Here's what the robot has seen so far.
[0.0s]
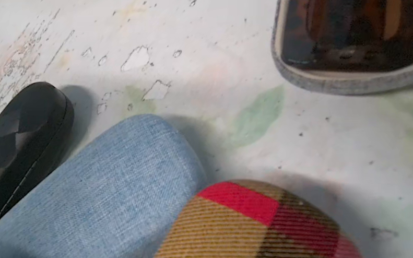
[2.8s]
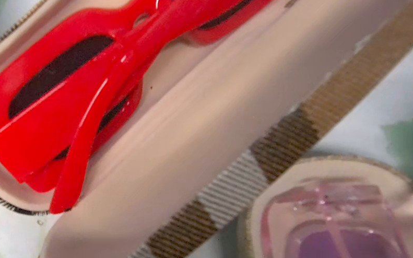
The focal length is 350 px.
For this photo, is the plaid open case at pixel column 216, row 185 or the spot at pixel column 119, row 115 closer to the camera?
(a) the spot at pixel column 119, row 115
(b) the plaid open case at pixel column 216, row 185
b
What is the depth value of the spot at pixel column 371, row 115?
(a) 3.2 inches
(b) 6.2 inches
b
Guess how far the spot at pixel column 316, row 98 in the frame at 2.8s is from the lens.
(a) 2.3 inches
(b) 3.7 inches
b
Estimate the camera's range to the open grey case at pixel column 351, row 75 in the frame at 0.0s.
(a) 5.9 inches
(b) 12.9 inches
a
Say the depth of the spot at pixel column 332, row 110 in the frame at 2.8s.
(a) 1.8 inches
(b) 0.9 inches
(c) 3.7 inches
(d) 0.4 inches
c
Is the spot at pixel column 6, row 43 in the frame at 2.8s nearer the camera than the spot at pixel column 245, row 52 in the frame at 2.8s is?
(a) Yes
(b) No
a
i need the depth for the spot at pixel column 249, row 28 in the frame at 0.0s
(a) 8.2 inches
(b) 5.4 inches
a
